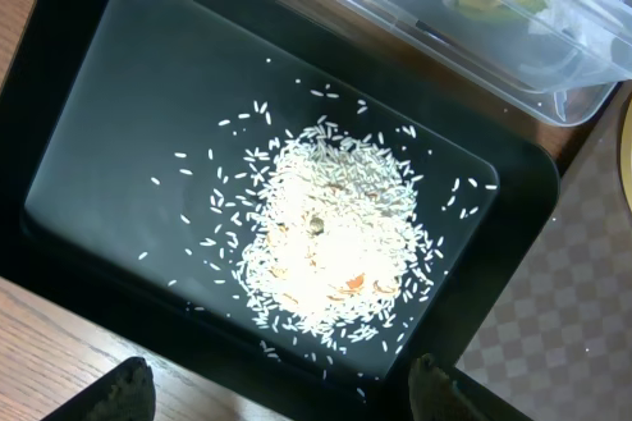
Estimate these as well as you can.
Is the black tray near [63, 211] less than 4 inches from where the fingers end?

No.

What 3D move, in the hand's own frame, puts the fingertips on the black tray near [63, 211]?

Left: 5.1 inches, down: 1.1 inches, forward: 6.3 inches.

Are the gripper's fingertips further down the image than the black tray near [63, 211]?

Yes.

